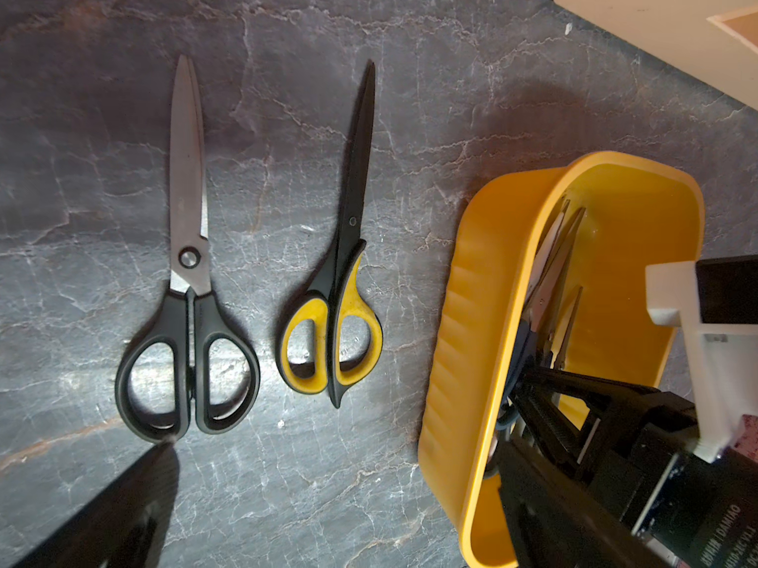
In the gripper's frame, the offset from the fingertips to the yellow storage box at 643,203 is 209 mm right, 22 mm up and 160 mm forward.
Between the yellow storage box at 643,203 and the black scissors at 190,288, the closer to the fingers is the black scissors.
